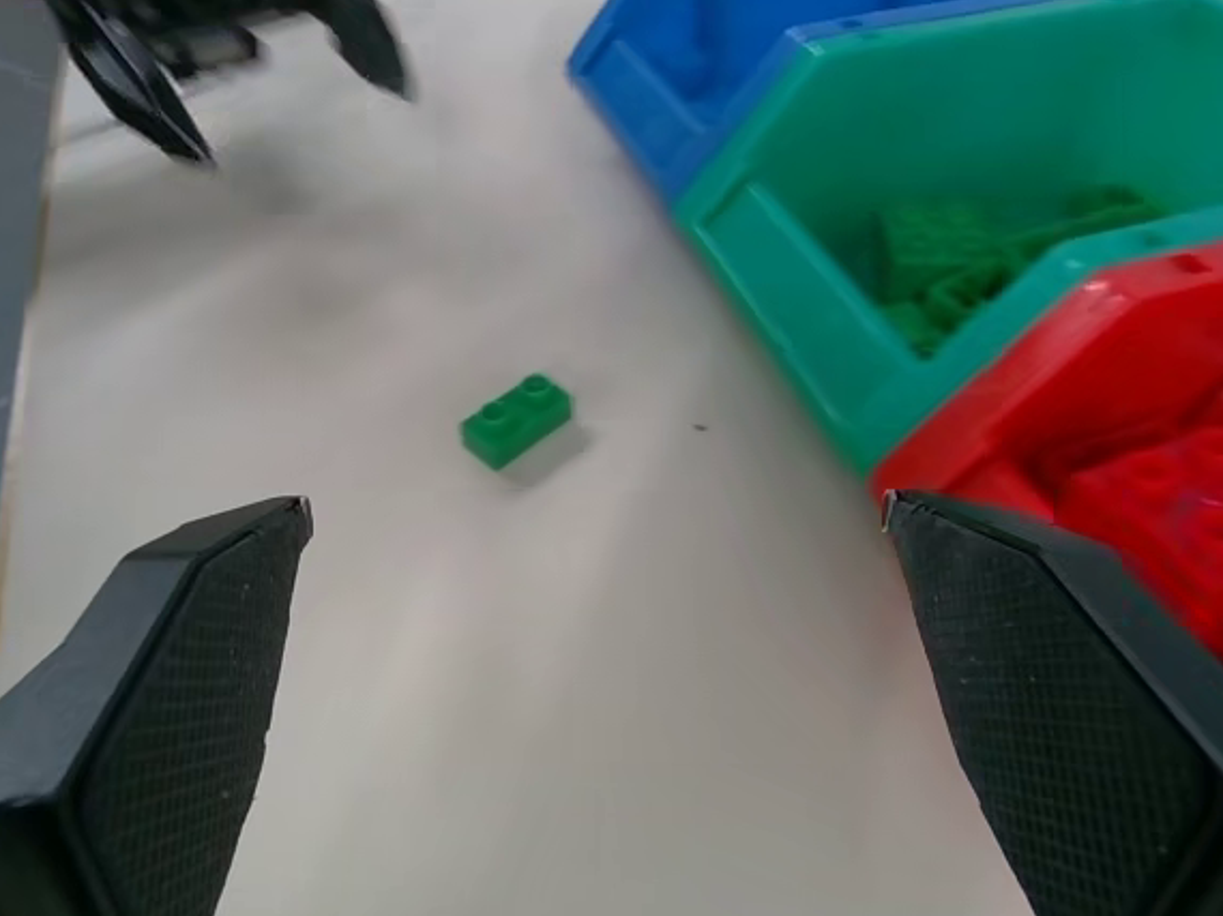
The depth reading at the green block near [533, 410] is 247 mm.
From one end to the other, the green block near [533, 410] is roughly 32 mm.
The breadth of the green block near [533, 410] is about 17 mm.
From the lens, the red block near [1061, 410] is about 169 mm away.
